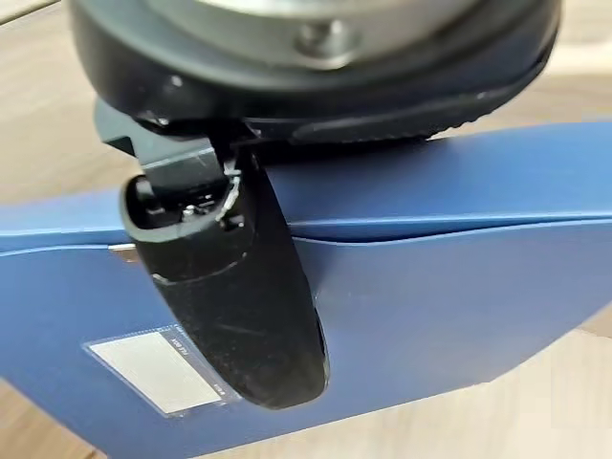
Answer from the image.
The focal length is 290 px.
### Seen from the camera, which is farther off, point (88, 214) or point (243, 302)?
Point (88, 214).

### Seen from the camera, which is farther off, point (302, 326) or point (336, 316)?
Point (336, 316).

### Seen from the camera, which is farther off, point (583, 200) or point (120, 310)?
Point (120, 310).

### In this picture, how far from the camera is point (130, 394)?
15.0 centimetres.

